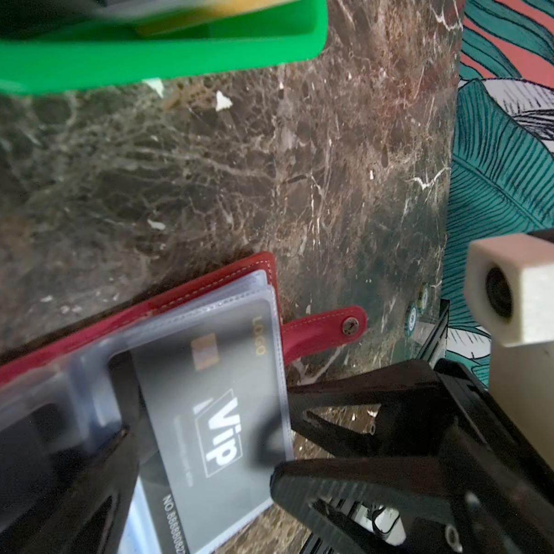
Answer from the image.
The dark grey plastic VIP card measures 5.3 cm across.
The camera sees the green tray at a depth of 4.6 cm.
